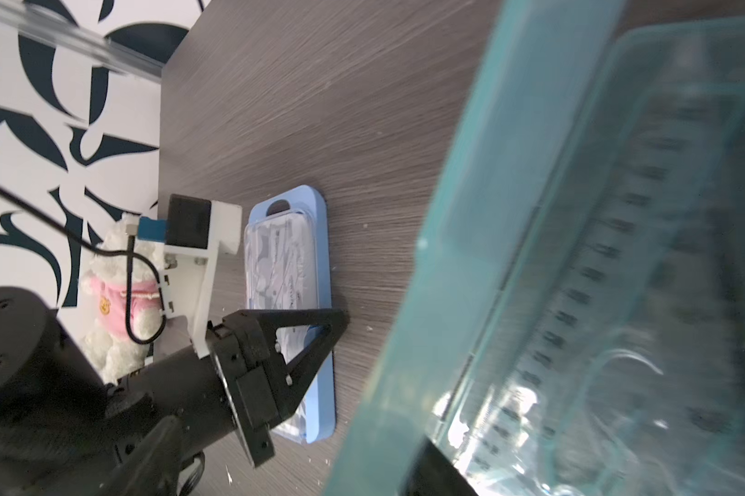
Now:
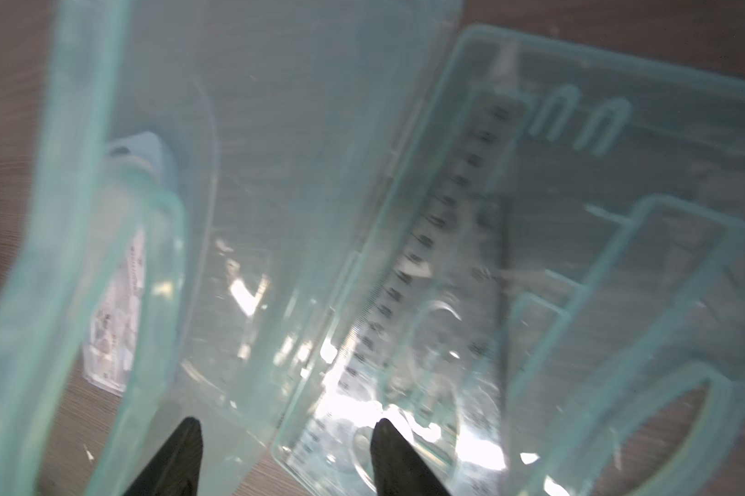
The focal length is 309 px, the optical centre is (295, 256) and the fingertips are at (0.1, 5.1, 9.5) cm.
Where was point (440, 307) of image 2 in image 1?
[627, 357]
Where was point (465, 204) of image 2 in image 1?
[650, 226]
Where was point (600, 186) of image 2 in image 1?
out of view
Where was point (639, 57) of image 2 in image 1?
out of view
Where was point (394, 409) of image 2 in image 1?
[568, 493]
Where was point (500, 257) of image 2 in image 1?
[722, 290]
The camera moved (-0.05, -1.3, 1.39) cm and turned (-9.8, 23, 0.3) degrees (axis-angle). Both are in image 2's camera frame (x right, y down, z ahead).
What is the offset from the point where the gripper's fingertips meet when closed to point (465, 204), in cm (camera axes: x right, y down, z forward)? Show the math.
Match in image 1: (650, 226)
Lens distortion: small
Corrected for the turn = (650, 226) rotated by (9.8, -23, -0.3) degrees = (450, 185)
Disparity in y = 185 - 204 = -19 px
Pixels from centre = 185 - 256 = -71 px
Depth = (focal length * move down - pixels from centre * move ahead) / disparity = (309 * (-1.3) - (-71) * 1.39) / (-19) = (-401.7 - (-98.69)) / (-19) = -303.01 / (-19) = 15.9 cm
Right of the camera: about 8.8 cm
Down from the camera: about -2.5 cm
Offset = (right, down, depth) - fingertips = (8.8, -2.5, 15.9) - (0.1, 5.1, 9.5) = (8.7, -7.6, 6.4) cm
Between the fingers? no
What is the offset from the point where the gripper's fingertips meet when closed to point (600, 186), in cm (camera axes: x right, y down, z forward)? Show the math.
Match in image 1: out of view, so can't triangulate
Depth: about 12.9 cm
Right of the camera: about 12.8 cm
Down from the camera: about -2.7 cm
Offset = (right, down, depth) - fingertips = (12.8, -2.7, 12.9) - (0.1, 5.1, 9.5) = (12.7, -7.8, 3.4) cm
Between the fingers? no
